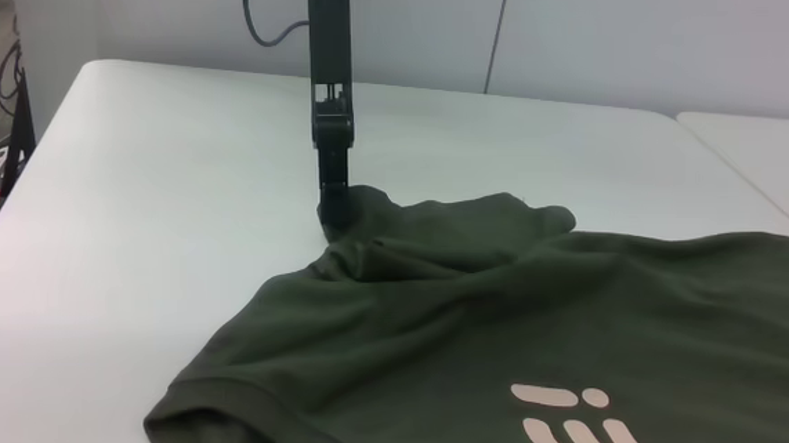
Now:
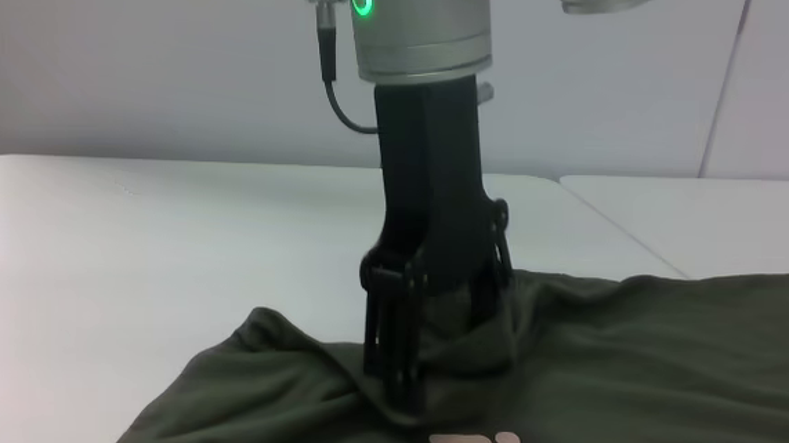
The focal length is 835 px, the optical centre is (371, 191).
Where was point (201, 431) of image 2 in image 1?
[275, 360]
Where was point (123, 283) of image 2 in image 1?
[210, 199]
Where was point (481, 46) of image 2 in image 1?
moved
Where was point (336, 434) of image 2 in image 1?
[413, 374]
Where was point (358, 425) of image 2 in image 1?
[436, 367]
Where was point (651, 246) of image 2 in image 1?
[771, 194]
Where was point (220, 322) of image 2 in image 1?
[303, 246]
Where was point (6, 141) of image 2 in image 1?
[106, 45]
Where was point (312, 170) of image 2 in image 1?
[409, 91]
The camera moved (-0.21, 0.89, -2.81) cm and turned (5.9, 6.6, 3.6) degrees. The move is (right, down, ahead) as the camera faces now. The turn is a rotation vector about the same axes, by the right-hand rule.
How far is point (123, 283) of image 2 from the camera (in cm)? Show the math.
Same point in image 1: (210, 199)
Lens distortion: small
Corrected for the turn = (210, 199) rotated by (-5.9, -6.6, -3.6) degrees = (110, 301)
Parallax in y = 301 - 283 = 18 px
Pixels from centre = 301 - 191 = 110 px
Depth = (focal length × move down - pixels from centre × move ahead) / parallax = (835 × 0.89 - 110 × (-2.81)) / 18 = (743.15 - (-309.1)) / 18 = 1052.25 / 18 = 58.5 cm
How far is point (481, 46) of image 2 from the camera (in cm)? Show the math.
Same point in image 1: it moved, so can't triangulate
Depth ≈ 39.8 cm
